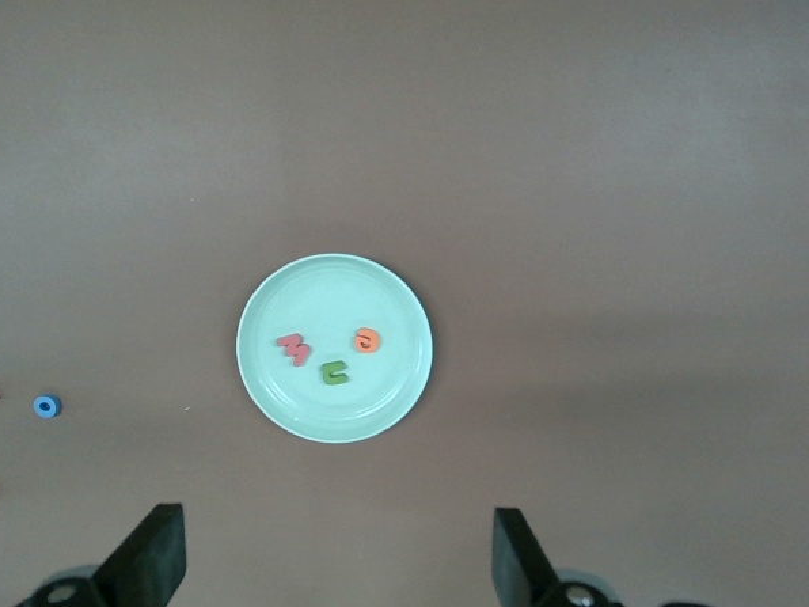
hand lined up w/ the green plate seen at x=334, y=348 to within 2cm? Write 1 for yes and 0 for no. 0
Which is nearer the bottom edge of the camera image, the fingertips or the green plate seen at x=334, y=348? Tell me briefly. The fingertips are closer to the bottom edge than the green plate seen at x=334, y=348.
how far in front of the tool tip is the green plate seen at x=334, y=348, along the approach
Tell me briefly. The approach-axis offset between the TCP and the green plate seen at x=334, y=348 is 15.4in.
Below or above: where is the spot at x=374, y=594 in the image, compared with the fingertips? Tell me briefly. The spot at x=374, y=594 appears below the fingertips in the image.
